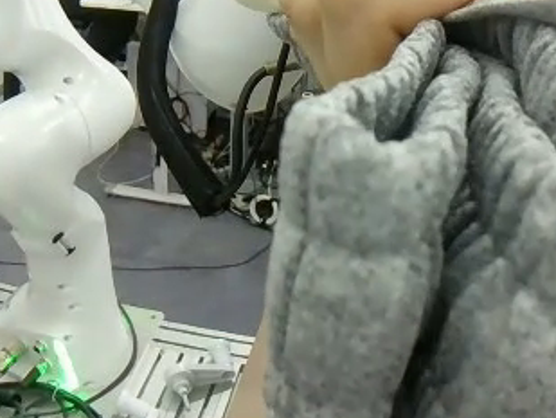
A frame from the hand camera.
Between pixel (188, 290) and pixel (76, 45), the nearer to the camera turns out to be pixel (76, 45).
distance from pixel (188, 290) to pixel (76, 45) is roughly 1.638 metres
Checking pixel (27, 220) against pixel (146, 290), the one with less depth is pixel (27, 220).
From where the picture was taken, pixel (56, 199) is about 0.696 metres away.
